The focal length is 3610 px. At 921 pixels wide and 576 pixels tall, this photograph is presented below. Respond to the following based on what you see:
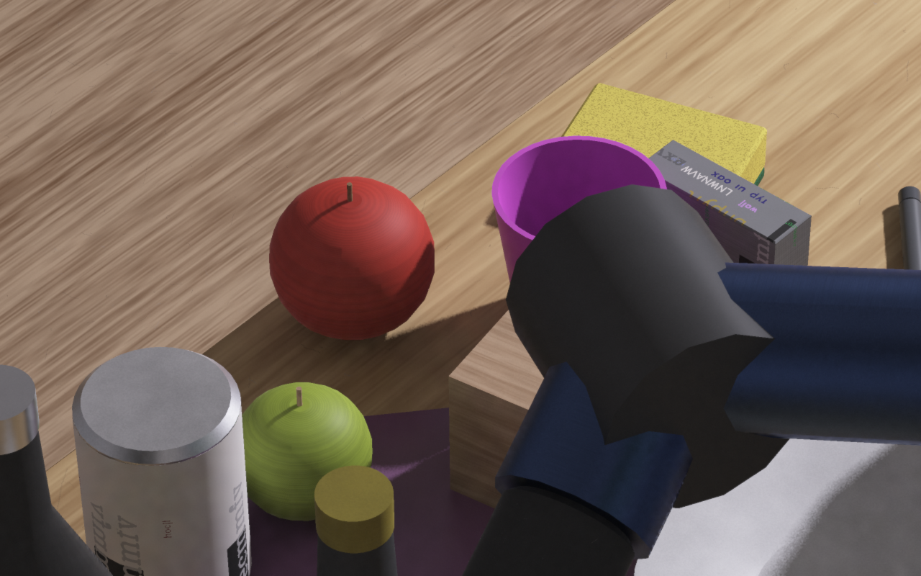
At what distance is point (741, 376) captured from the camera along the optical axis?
124.4 cm

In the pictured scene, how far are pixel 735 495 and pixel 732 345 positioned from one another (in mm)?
444

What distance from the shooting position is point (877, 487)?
168.1 cm

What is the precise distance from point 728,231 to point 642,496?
0.508 metres

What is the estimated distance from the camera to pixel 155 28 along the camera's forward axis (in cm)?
315.9

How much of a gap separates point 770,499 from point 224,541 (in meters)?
0.257

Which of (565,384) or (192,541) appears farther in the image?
(192,541)

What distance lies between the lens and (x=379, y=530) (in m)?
1.363

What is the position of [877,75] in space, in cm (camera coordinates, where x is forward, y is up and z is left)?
(192.5, 11.3, -22.2)

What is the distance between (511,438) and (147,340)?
4.081ft

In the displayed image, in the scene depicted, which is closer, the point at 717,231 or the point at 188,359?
the point at 188,359

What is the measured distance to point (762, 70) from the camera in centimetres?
192.9

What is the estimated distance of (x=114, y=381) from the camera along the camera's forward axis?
1.589m

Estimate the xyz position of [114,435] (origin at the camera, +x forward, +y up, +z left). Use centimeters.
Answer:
(156.4, -6.4, 15.0)

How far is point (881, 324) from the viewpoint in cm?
123.2

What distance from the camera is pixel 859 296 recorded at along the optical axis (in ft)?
4.069

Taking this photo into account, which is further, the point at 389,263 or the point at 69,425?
the point at 69,425
